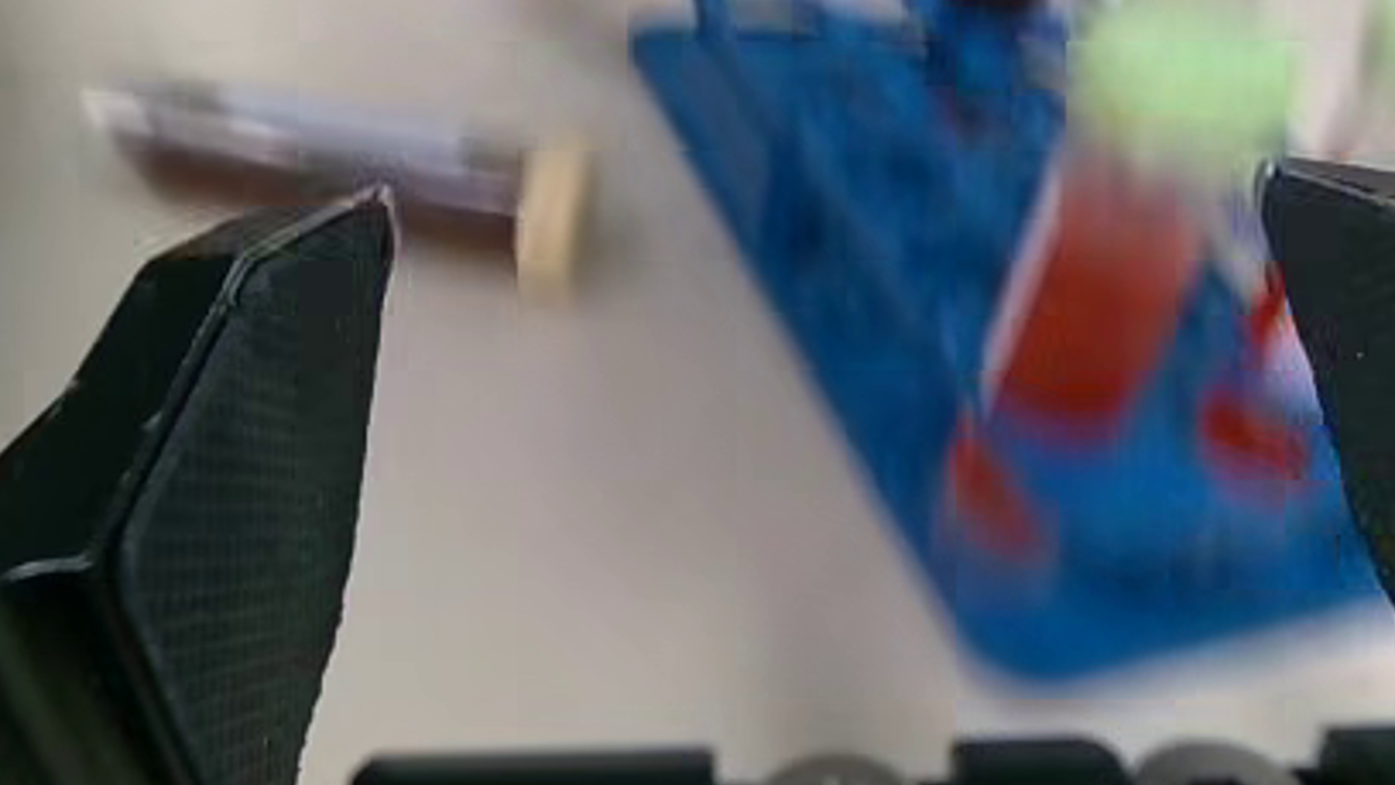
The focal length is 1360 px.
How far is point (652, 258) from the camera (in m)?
0.33
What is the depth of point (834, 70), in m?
0.33
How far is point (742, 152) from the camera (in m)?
0.35
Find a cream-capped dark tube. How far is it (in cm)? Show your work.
Position in the image: (238, 145)
Edges: (113, 143), (583, 224)
Span in pixels = sqrt((583 - 113)^2 + (224 - 143)^2) = 477 px
True span: about 10.8 cm
Depth = focal length * true span / span in pixels = 1360 * 10.8 / 477 = 30.8 cm
